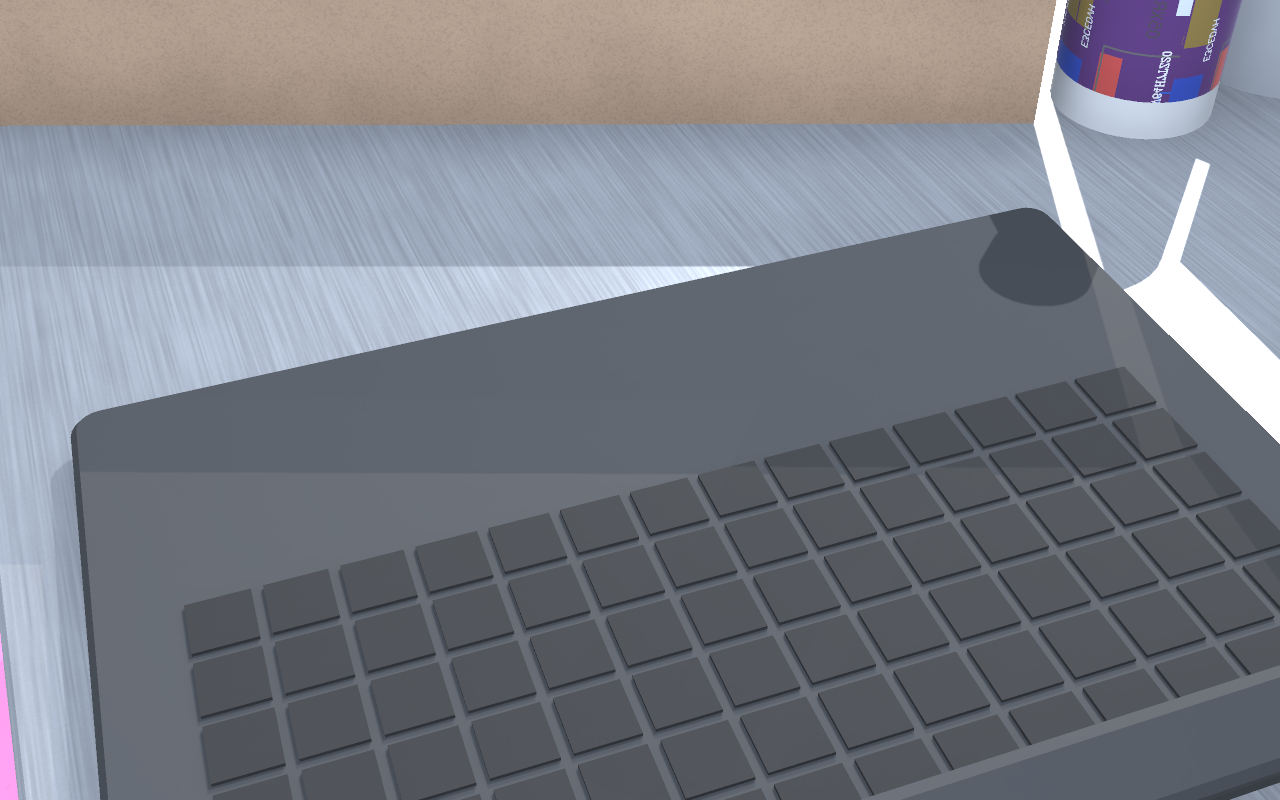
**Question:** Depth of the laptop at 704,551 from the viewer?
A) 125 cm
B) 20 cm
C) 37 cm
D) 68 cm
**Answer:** C) 37 cm

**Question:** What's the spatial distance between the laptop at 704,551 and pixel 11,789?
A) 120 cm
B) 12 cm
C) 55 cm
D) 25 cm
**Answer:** A) 120 cm

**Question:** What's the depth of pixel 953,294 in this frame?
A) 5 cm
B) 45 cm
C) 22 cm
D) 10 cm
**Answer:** B) 45 cm

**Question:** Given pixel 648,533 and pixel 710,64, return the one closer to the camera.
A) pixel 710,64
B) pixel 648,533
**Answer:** B) pixel 648,533

